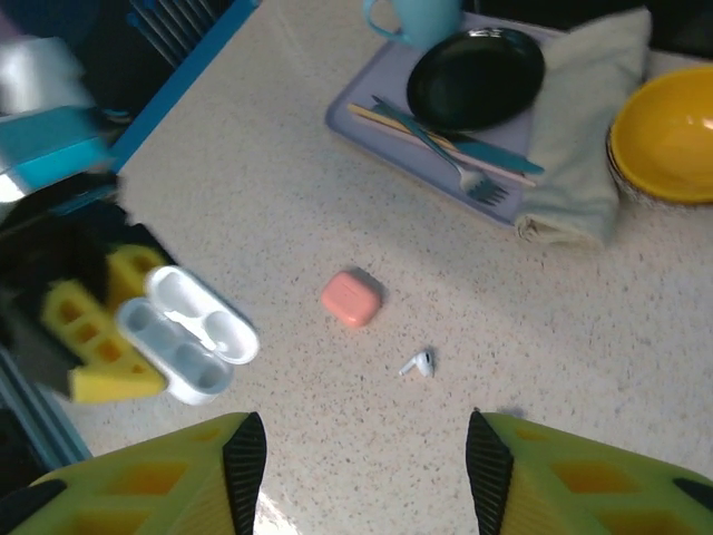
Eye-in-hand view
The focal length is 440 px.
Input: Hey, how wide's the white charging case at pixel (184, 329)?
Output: About 0.055 meters.
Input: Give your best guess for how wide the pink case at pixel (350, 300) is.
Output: About 0.057 meters.
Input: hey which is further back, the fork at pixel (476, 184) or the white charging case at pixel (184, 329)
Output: The fork.
